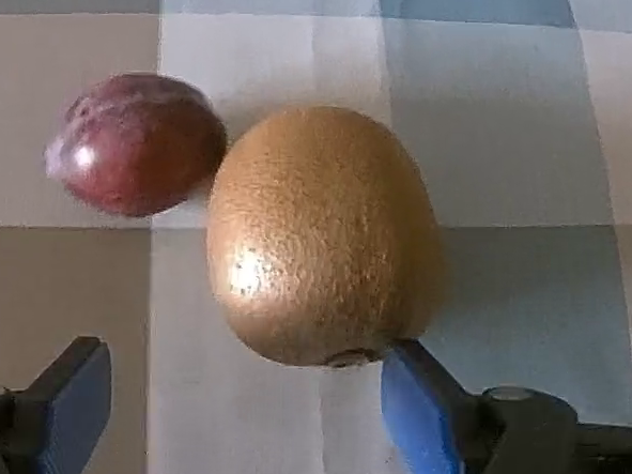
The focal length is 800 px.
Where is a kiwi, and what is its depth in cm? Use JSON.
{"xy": [323, 231], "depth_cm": 15.9}
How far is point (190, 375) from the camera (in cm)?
18.9
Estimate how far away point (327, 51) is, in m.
0.225
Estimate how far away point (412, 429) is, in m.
0.120
